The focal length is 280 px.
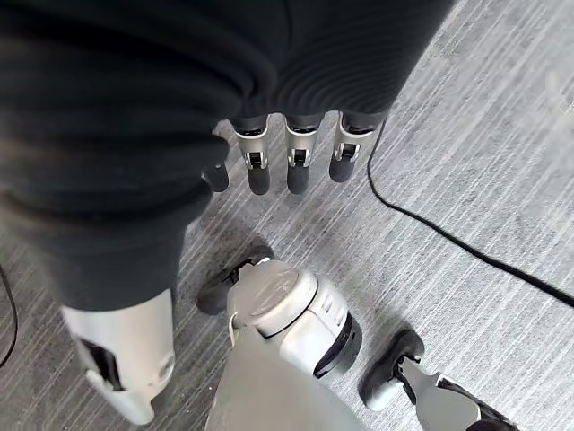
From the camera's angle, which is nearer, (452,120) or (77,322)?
(77,322)

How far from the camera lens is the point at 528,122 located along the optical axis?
1.880 feet

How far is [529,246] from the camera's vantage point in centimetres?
60.3

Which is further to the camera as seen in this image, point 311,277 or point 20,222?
point 311,277

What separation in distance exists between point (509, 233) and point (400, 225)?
9.34 inches

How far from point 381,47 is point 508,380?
2.814 ft

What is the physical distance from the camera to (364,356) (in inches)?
24.15

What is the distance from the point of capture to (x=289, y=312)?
0.226m

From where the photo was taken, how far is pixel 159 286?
7.1cm

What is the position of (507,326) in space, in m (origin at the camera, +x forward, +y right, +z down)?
(0.623, 0.515, 0.212)

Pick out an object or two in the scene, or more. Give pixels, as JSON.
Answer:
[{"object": "grey striped floor", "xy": [502, 153]}]

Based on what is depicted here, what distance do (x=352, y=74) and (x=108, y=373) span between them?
0.350ft

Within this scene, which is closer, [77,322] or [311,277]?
[77,322]

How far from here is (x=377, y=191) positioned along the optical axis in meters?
0.577

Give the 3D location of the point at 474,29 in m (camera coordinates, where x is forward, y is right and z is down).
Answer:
(0.551, 0.396, -0.394)

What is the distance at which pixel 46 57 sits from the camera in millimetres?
38

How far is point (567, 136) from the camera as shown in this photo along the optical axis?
578mm

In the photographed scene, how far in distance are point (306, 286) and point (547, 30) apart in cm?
76.8
